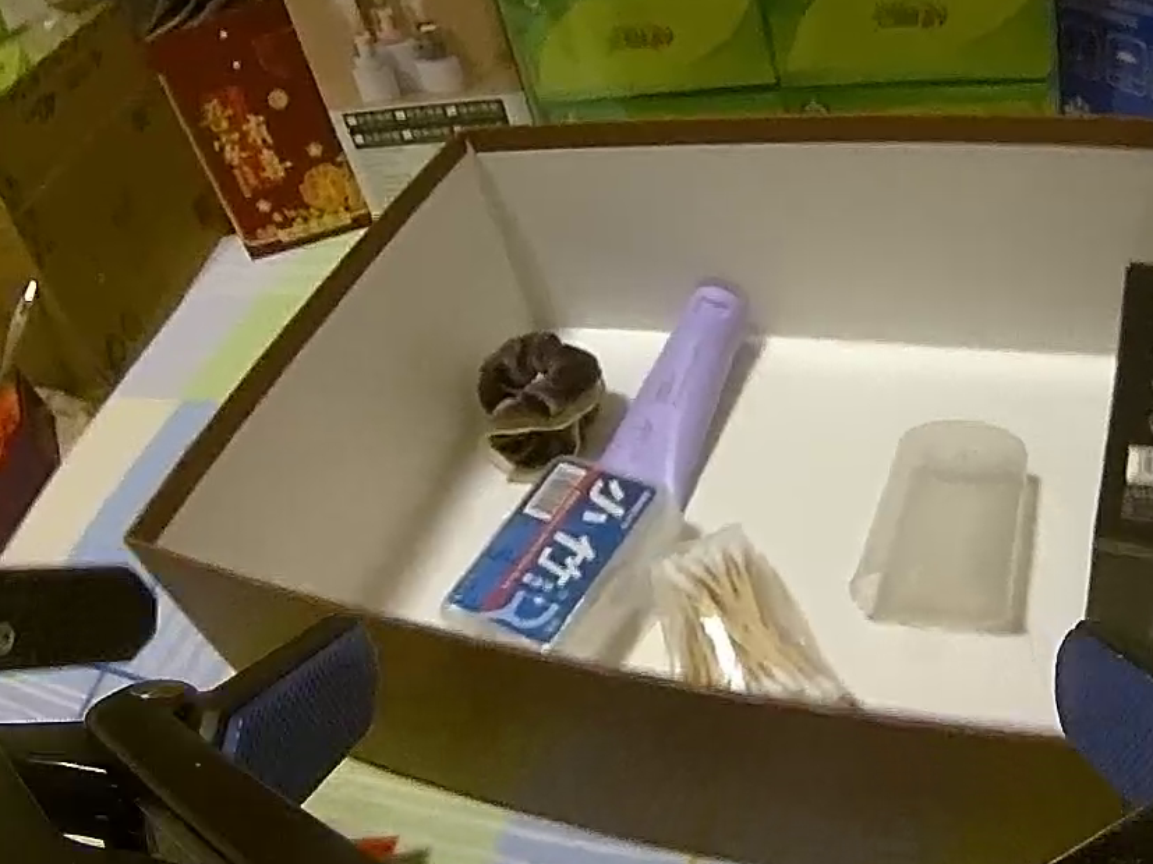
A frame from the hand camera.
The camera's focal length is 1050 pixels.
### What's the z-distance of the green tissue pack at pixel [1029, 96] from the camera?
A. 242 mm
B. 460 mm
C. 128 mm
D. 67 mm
B

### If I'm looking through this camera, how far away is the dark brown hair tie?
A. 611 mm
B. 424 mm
B

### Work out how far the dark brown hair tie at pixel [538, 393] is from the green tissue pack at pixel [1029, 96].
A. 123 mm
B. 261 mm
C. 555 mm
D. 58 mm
B

